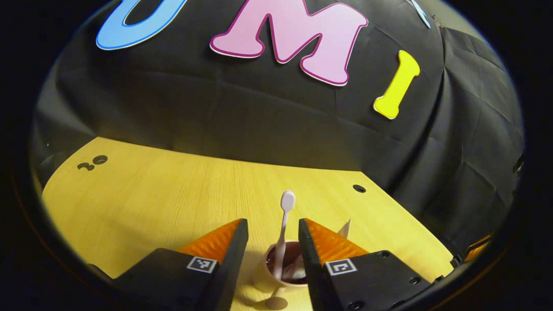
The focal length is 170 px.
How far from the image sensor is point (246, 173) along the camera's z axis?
0.433 meters

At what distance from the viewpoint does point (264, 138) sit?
431 mm

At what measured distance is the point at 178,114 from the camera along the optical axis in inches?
13.25

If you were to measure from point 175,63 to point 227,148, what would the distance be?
0.935 ft

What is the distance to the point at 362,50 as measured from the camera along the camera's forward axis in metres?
0.321

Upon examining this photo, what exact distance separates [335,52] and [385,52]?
0.208 metres

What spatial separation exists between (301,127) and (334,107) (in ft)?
0.373

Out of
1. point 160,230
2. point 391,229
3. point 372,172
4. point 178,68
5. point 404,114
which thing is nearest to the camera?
point 160,230

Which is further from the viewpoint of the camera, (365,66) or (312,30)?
(365,66)

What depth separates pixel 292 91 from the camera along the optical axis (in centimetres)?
36.3

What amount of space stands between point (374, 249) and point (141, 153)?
64.4 centimetres

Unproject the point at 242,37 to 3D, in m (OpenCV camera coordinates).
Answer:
(-0.073, -0.278, 0.256)

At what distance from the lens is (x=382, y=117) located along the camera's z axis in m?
0.468

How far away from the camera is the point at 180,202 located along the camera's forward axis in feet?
0.892

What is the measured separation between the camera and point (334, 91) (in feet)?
1.261

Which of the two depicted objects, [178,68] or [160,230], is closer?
[160,230]

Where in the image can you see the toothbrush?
(283, 232)

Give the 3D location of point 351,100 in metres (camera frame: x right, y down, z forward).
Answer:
(0.213, -0.176, 0.408)

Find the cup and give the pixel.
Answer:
(285, 271)
